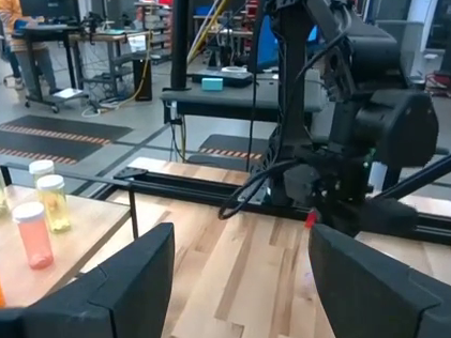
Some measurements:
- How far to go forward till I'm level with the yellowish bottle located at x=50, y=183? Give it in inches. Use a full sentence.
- For the fingertips to be even with the yellowish bottle located at x=50, y=183, the arm must advance 9.7 in.
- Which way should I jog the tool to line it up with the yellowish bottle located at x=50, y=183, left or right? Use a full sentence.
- Compared with the jaws, the yellowish bottle located at x=50, y=183 is off to the left.
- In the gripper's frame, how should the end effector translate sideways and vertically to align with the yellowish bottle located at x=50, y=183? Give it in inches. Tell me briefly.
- The gripper should go 7.2 in left and 3.0 in down.
